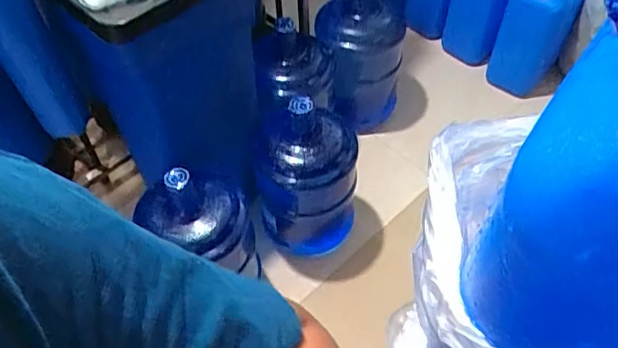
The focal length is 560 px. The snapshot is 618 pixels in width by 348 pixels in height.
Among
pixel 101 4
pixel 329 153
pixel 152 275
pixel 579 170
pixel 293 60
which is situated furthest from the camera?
pixel 293 60

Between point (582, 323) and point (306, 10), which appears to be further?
point (306, 10)

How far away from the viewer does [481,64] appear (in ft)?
6.78

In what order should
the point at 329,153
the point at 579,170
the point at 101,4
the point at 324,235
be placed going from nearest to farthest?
the point at 579,170
the point at 101,4
the point at 329,153
the point at 324,235

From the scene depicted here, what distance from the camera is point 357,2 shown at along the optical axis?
5.365 feet

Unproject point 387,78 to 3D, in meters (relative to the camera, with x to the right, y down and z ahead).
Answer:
(0.236, -0.285, 1.674)

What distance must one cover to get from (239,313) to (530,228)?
146mm

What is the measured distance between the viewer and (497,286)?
0.810ft

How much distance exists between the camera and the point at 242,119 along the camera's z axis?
1.42 metres

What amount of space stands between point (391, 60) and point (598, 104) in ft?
4.72

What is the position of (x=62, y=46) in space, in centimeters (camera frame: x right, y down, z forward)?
(-46.9, -24.2, 106.4)

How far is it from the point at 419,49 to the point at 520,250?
84.04 inches

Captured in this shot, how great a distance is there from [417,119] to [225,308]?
1.76 meters

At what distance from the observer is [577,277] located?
7.70 inches

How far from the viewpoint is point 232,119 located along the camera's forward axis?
1.44 meters

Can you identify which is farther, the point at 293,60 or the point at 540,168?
the point at 293,60

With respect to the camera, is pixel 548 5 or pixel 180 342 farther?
pixel 548 5

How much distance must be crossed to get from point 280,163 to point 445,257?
1036mm

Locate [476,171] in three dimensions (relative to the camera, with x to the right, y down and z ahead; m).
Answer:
(0.108, -0.001, 0.360)

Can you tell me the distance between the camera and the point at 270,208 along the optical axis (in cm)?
143.1

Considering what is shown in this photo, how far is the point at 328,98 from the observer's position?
145.1cm

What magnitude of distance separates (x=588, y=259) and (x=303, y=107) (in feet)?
3.58

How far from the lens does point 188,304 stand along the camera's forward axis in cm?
25.8
